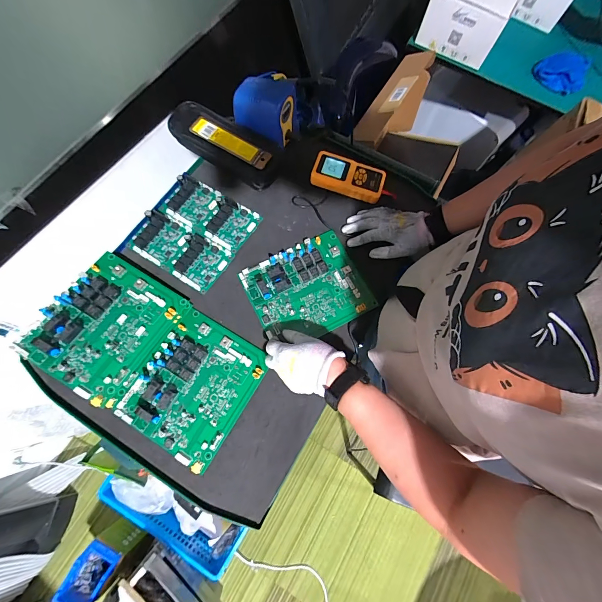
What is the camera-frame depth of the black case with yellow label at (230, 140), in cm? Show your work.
Edge pixels: (170, 114), (276, 175)
Actual size parallel to the image plane ~ 24.3 cm
Apparent size = sqrt((276 - 170)**2 + (175 - 114)**2) = 122 px
Focal length ~ 300 px
Distance = focal length * actual size / apparent size = 300 * 24.3 / 122 = 59.8 cm
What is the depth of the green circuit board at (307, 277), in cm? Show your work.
Edge pixels: (256, 315), (354, 264)
Actual size parallel to the image plane ~ 19.6 cm
Apparent size = sqrt((354 - 256)**2 + (315 - 264)**2) = 110 px
Distance = focal length * actual size / apparent size = 300 * 19.6 / 110 = 53.5 cm
